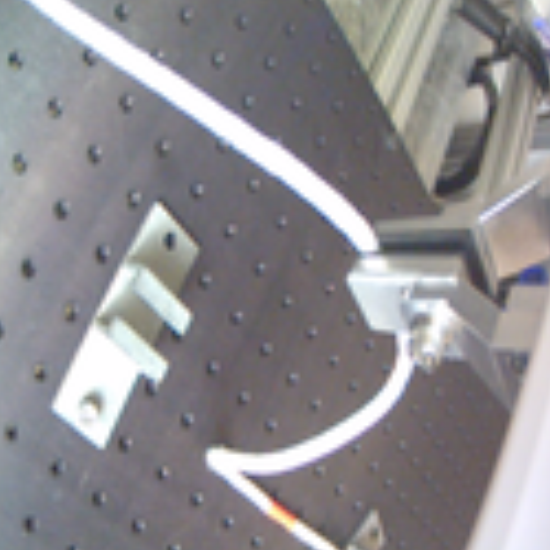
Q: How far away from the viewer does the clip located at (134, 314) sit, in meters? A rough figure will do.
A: 0.21 meters
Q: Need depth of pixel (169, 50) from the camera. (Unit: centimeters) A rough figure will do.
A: 22 centimeters
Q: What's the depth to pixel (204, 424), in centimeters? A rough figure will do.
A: 24 centimeters
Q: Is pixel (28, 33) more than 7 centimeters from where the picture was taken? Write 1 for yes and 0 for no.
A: 1
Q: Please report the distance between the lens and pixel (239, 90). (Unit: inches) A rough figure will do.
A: 10 inches
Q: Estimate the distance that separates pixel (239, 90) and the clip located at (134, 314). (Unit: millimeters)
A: 109 millimeters
